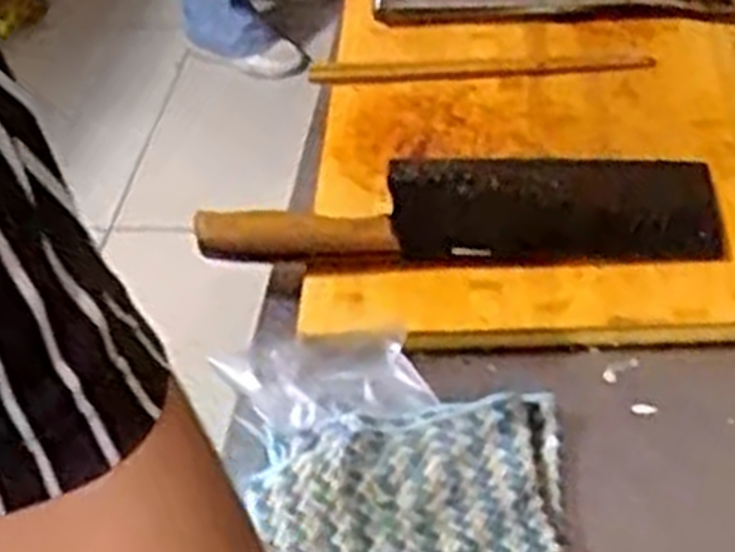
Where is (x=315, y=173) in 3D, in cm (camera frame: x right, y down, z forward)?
(-3.5, -7.1, 83.5)

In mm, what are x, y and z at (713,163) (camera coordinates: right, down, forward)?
(230, -75, 775)

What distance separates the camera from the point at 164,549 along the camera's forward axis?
339 millimetres

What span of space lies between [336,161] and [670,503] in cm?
34.0

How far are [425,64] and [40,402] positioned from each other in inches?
24.09

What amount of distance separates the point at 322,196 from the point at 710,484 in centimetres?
32.8

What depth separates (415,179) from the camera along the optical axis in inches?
30.09

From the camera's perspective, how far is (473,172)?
78.0 centimetres

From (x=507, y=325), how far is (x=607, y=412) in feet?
0.264

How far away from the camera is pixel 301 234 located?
74.3 centimetres

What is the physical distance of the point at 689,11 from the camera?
885mm

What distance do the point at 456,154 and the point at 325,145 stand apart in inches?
3.74

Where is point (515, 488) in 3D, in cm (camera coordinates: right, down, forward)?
(7.6, 10.9, 61.3)

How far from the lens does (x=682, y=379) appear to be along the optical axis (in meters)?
0.682

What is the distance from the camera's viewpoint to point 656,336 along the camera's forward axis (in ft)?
2.273

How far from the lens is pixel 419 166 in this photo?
77.5cm

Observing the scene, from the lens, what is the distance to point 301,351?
2.291ft

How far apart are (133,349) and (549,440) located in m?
0.352
